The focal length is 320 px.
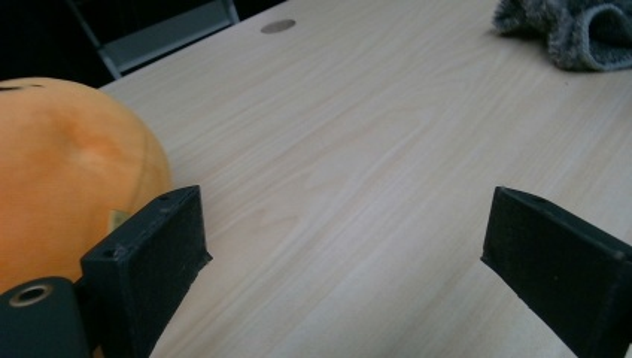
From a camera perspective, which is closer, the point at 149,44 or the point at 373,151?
the point at 373,151

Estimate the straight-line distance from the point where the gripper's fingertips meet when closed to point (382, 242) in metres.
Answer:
0.065

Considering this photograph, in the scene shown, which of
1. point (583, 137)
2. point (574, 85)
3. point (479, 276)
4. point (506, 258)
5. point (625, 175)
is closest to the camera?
point (506, 258)

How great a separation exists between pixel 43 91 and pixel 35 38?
1576 millimetres

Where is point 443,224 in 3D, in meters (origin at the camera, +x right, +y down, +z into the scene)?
(0.067, 0.024, 0.169)

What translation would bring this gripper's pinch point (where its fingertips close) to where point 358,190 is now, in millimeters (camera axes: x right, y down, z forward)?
(16, -1, 84)

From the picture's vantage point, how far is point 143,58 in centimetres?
184.0

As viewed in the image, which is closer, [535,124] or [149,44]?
[535,124]

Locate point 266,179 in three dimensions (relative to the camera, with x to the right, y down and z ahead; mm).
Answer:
(-34, 0, 221)

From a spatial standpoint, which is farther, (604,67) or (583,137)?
(604,67)

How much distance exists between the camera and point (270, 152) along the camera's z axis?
24.2cm

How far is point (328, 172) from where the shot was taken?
0.705 feet

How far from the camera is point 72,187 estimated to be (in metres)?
0.129

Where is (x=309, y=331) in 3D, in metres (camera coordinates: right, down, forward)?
(-0.003, 0.068, 0.143)

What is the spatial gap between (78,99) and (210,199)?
9.5cm

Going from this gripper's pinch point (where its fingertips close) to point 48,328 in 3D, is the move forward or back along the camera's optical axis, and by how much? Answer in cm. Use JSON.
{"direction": "back", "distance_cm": 6.5}

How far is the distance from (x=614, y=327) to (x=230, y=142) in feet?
0.800

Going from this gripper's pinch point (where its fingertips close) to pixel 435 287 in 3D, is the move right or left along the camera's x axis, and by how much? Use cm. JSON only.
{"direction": "right", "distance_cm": 4.5}

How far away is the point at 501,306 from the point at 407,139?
121mm

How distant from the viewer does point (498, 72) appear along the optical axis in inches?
10.22

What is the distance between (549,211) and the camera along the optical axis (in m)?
0.077

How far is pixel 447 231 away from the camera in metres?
0.165

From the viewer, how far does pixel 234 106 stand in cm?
30.5

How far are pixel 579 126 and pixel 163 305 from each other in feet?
0.802

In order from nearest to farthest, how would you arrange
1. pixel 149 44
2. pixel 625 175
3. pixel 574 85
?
pixel 625 175 → pixel 574 85 → pixel 149 44

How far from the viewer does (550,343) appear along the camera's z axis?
122 millimetres
